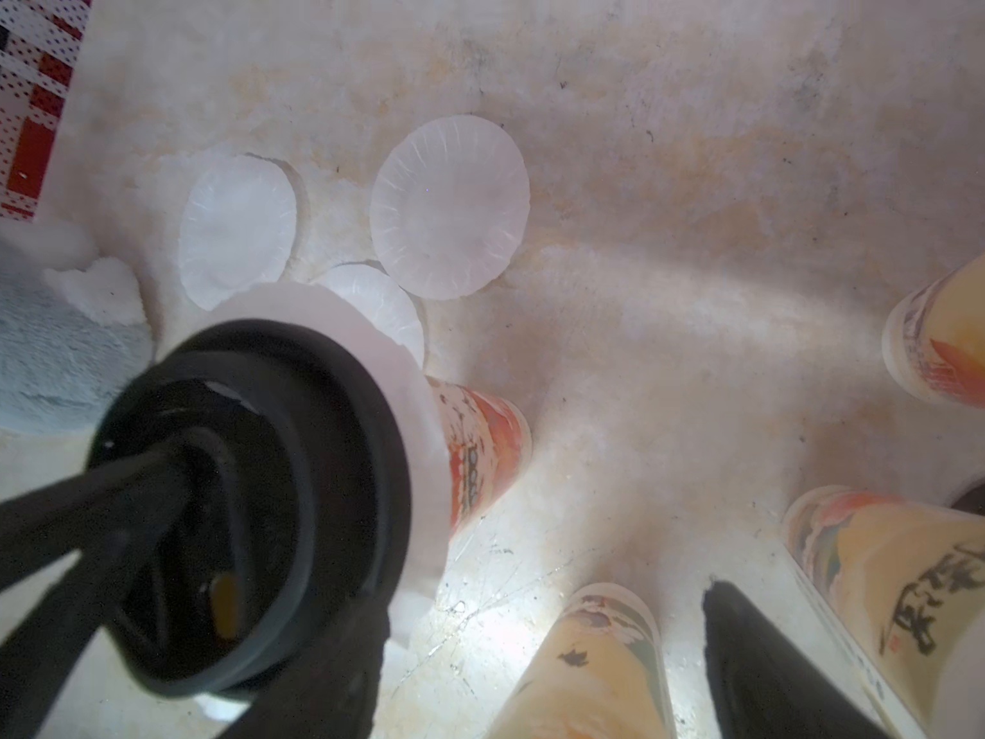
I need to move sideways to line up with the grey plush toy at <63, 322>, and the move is 32.9cm left.
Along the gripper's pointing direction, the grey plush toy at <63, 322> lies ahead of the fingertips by 21.4cm.
